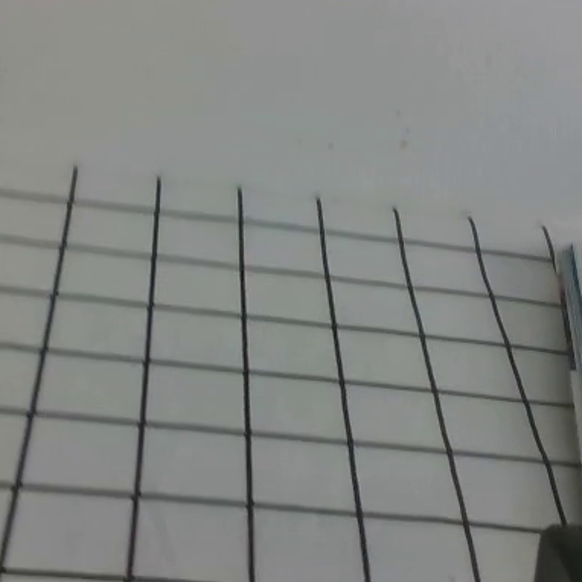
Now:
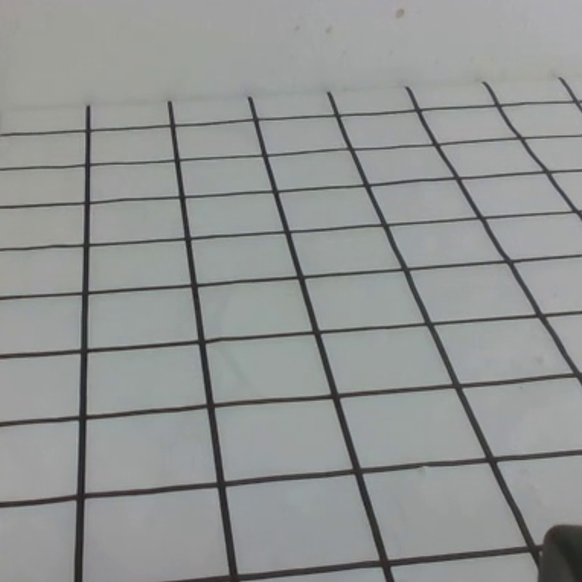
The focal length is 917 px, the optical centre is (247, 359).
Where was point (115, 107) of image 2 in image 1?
[103, 172]
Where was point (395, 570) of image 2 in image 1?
out of view
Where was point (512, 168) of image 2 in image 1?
[478, 333]
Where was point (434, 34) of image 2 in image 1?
[432, 168]
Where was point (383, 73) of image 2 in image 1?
[375, 193]
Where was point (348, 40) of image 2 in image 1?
[347, 158]
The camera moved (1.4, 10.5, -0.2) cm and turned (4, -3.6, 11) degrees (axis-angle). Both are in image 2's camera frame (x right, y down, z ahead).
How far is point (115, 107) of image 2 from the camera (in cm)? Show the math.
Same point in image 1: (103, 172)
Lens distortion: small
Without the rotation = (103, 172) rotated by (-4, 3.6, -11) degrees = (136, 264)
Shift in y = 264 - 107 = 157 px
Pixels from centre = 264 - 359 = -95 px
Depth = (focal length · move down - pixels from centre · move ahead) / shift = (917 · 10.5 - (-95) · (-0.2)) / 157 = (9628.5 - 19) / 157 = 9609.5 / 157 = 61.2 cm
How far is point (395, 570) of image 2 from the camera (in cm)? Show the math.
Same point in image 1: out of view, so can't triangulate
Depth ≈ 32.8 cm
